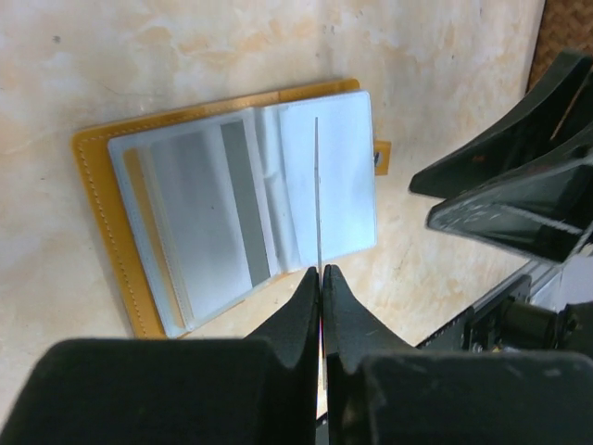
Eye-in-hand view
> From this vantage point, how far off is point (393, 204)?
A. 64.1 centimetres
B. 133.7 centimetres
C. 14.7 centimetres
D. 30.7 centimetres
D.
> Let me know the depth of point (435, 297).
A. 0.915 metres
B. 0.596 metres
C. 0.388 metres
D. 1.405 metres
C.
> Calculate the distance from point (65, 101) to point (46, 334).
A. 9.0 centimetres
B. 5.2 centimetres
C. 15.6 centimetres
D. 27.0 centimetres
A.
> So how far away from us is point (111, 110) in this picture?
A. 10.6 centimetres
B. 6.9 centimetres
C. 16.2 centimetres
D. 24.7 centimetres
C.
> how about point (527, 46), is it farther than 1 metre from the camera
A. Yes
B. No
B.
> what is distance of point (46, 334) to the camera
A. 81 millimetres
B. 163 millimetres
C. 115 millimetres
B.
